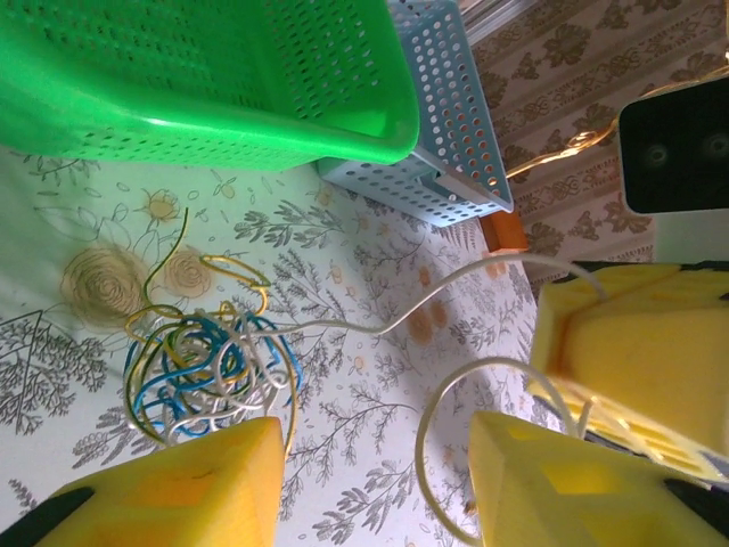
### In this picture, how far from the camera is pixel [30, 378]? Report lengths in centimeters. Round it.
Approximately 17cm

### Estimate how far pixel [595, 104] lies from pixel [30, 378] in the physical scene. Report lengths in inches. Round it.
Approximately 30in

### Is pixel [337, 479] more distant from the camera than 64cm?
No

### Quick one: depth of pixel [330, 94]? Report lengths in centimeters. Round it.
Approximately 32cm

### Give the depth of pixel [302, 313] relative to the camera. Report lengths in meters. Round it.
Approximately 0.29m

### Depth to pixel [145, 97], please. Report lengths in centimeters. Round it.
Approximately 14cm

